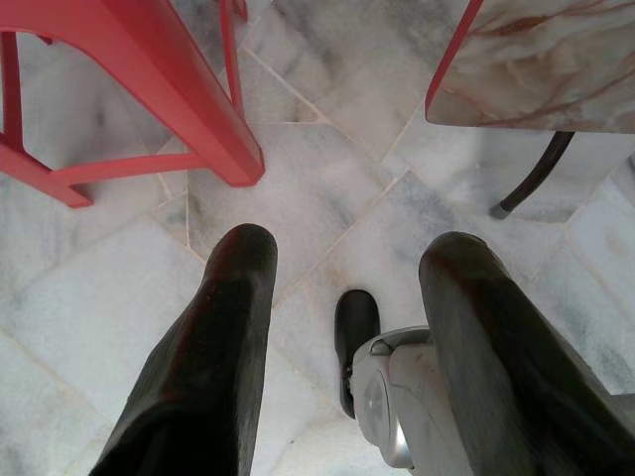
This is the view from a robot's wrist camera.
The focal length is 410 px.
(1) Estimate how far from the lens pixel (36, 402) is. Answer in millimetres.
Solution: Roughly 644 mm
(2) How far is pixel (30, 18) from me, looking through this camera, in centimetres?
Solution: Roughly 26.0 cm
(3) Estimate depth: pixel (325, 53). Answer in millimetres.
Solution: Roughly 694 mm
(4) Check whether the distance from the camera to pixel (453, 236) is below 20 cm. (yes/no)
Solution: Yes
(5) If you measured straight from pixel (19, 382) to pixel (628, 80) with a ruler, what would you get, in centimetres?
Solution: Roughly 88.2 cm
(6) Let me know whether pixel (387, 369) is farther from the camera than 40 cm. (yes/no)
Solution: No
